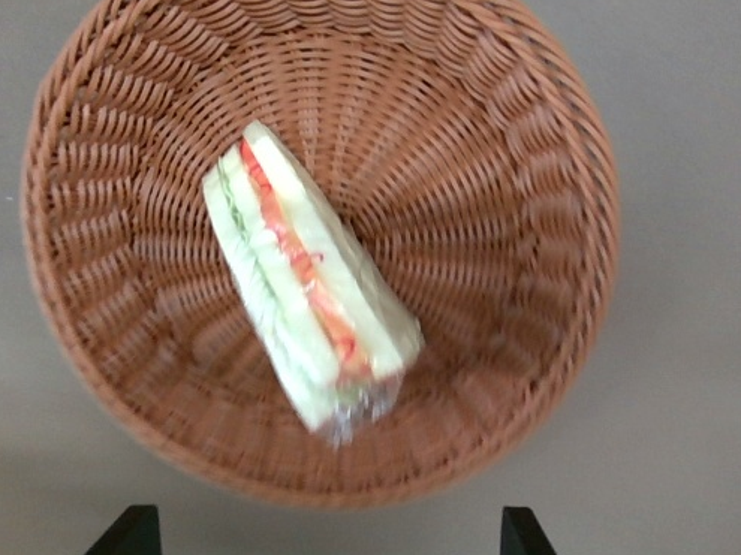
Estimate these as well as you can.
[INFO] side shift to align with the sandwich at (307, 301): Left 1.7 centimeters
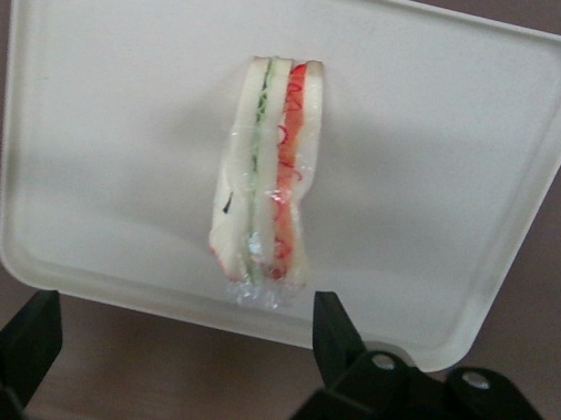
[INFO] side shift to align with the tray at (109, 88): Left 6.6 centimeters
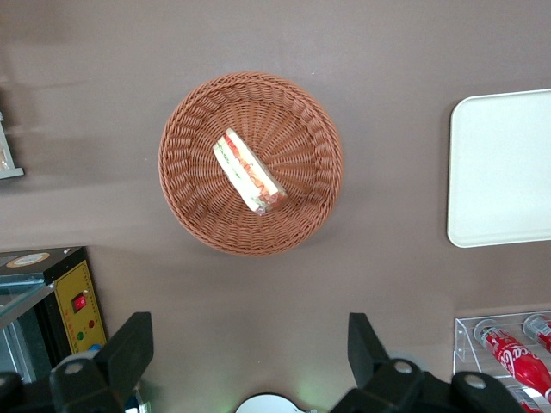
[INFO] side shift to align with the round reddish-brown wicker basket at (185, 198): Left 14.2 centimeters
